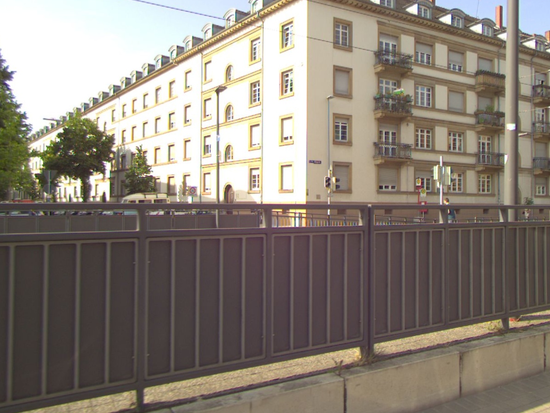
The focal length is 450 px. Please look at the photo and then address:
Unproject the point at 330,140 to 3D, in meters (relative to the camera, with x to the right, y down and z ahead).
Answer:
(3.75, -4.31, 30.40)

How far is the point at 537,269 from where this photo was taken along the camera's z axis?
3812 mm

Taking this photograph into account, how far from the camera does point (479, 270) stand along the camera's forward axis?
3447 millimetres

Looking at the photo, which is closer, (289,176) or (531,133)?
(289,176)

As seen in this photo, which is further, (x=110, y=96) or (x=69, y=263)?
(x=110, y=96)

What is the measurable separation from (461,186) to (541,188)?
11430 mm

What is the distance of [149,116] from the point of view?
5017cm

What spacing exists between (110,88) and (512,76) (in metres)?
64.0

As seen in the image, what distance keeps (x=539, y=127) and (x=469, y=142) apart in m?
8.63

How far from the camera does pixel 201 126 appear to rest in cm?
4006

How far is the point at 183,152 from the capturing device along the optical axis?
43428 millimetres

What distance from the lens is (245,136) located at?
34.7m

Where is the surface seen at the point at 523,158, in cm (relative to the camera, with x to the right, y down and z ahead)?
(2265, -420, 4069)

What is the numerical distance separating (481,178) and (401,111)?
11.0 meters

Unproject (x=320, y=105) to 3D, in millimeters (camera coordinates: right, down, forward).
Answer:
(3010, -6520, 29961)

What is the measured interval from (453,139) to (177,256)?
3101 cm

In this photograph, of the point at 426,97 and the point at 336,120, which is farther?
the point at 426,97

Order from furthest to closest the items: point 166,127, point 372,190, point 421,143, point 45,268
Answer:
point 166,127
point 421,143
point 372,190
point 45,268

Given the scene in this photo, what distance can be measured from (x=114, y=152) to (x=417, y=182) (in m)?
41.2

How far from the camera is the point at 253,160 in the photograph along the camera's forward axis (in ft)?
111

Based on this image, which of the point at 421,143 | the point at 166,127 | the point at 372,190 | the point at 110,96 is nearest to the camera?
the point at 372,190

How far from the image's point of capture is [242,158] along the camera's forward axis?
3510 cm

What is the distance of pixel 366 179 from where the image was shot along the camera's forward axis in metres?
32.0
